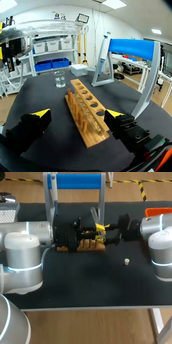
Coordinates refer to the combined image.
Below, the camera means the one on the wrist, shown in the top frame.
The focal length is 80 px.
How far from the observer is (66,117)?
0.790 ft

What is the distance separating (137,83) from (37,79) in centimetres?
232.5

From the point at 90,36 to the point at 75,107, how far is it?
2.629m

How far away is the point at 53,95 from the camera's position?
0.357 meters

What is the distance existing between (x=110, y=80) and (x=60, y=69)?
1880 mm

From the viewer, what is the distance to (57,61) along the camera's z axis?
78.55 inches

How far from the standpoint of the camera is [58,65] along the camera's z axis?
5.366 feet

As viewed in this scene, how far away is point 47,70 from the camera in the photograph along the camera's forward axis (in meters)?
1.592

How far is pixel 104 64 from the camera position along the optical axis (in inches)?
110.91

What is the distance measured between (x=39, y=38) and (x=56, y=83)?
1.594m

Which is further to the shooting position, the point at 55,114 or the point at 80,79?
the point at 80,79

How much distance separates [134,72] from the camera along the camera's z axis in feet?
9.341

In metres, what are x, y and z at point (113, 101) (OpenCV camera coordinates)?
(0.126, 0.068, 0.321)

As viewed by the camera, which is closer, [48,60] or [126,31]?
[48,60]

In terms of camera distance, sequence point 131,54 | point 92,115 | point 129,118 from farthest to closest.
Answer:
1. point 131,54
2. point 92,115
3. point 129,118

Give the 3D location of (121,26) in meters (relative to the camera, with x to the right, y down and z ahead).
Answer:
(1.786, -2.764, 2.475)

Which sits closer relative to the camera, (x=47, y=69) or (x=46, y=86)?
(x=46, y=86)

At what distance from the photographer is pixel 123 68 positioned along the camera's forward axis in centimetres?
297.4

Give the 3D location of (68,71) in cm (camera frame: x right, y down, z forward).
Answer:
(-16.0, -13.1, 68.0)

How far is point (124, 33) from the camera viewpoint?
2.688 m

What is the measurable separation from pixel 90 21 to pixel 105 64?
175.0 centimetres

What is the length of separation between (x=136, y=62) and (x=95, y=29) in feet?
5.891

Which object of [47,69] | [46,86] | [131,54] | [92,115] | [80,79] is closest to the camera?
[92,115]
